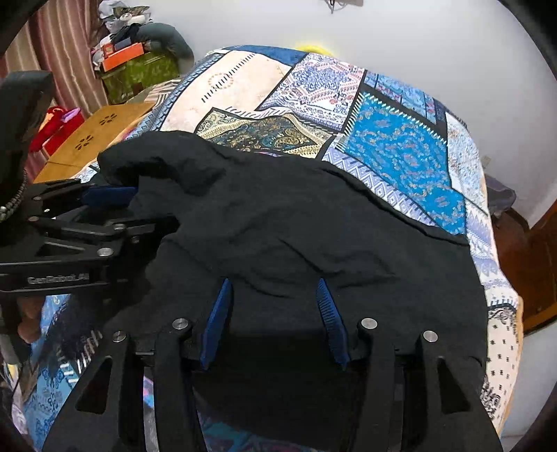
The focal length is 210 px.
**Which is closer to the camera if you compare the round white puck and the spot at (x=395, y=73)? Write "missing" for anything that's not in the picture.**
missing

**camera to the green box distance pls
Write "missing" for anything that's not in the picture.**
About 90.7 cm.

